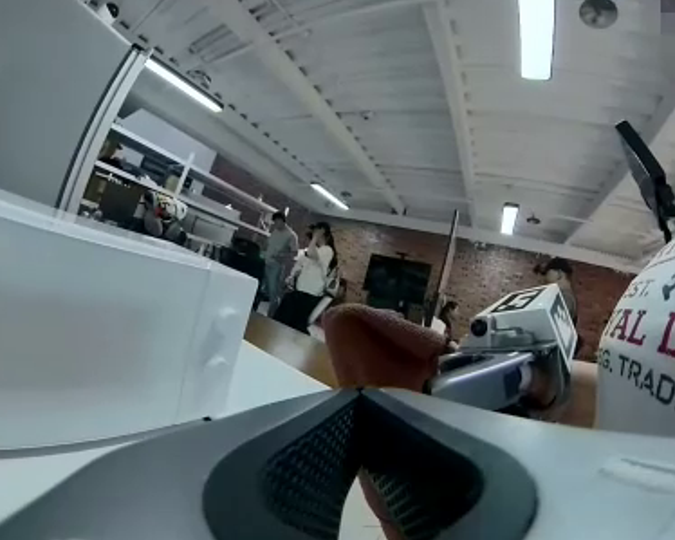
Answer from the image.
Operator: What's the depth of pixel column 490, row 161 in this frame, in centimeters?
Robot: 291.1 centimeters
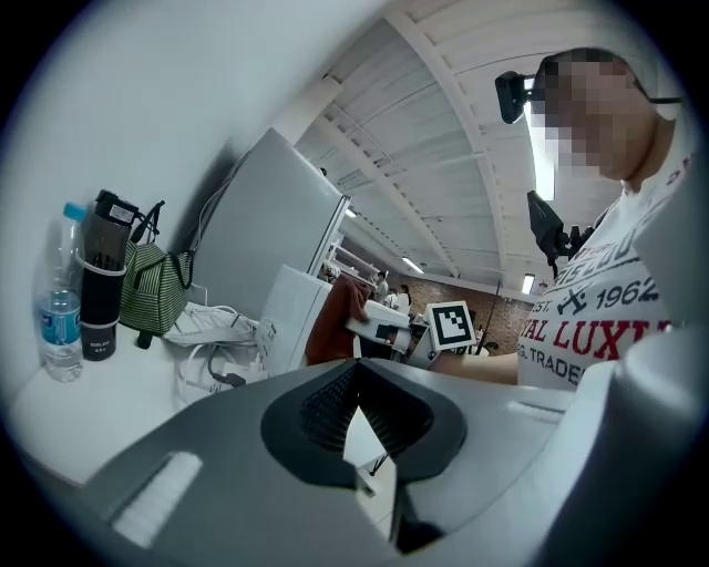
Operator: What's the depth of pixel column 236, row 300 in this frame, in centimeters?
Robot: 59.7 centimeters
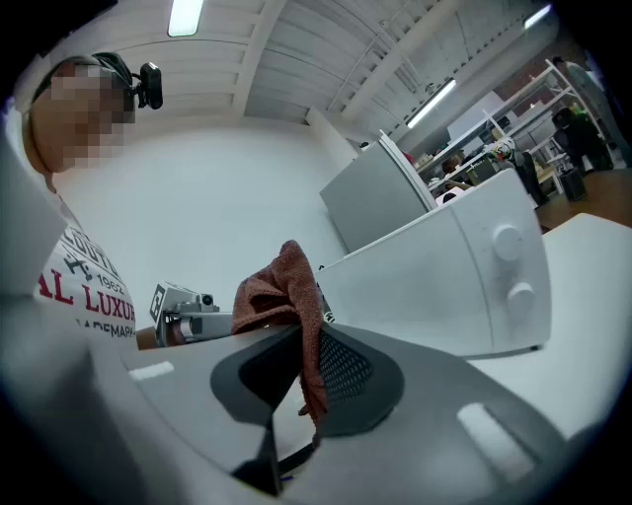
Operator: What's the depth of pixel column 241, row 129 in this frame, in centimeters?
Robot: 109.7 centimeters
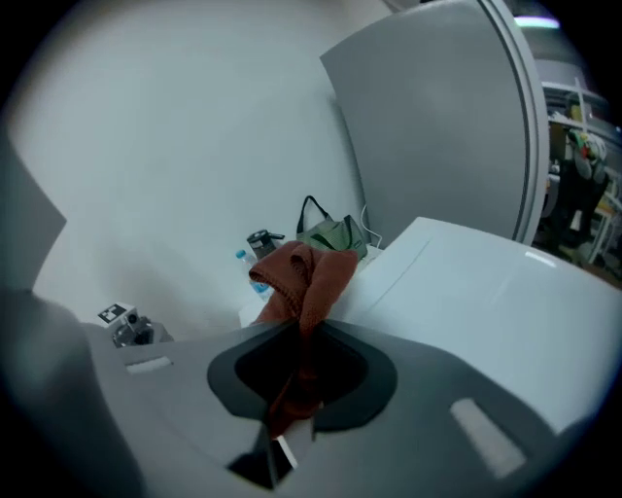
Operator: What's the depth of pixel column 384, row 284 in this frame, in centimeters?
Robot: 14.0 centimeters
